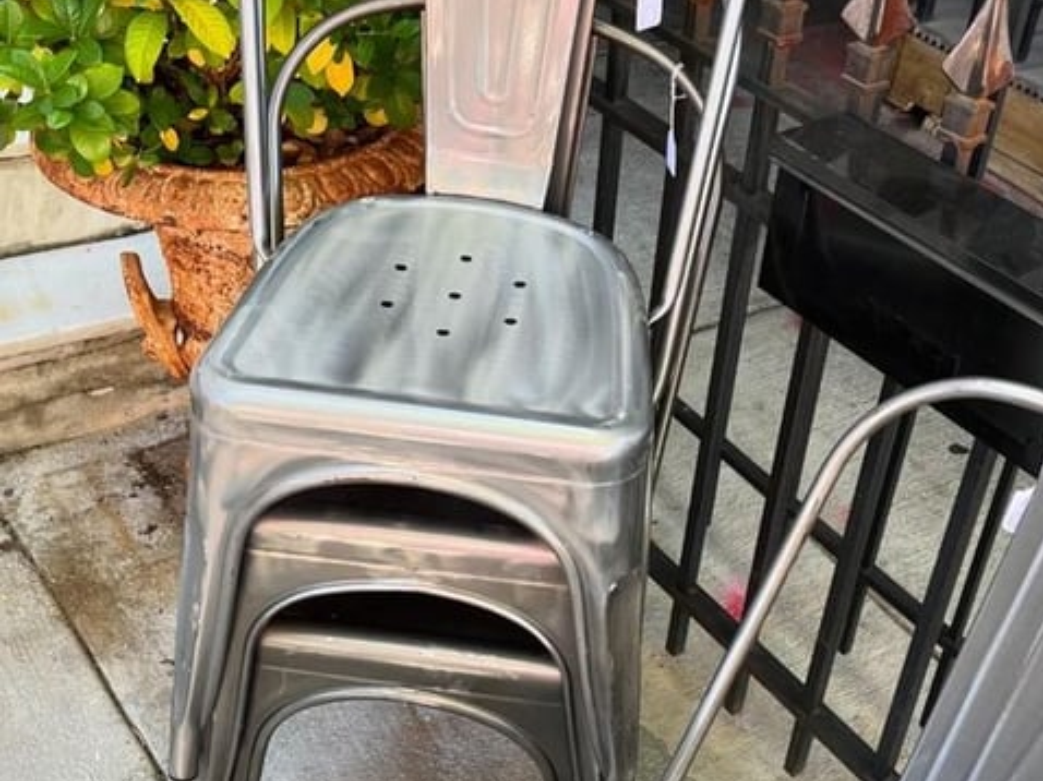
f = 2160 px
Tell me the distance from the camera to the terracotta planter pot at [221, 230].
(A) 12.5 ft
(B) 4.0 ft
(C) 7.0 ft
C
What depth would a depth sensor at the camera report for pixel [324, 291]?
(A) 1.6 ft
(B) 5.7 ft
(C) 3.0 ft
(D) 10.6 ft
B
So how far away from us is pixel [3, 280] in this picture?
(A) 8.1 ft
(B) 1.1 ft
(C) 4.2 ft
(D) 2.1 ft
A
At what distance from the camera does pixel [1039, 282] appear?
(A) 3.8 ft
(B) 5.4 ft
B
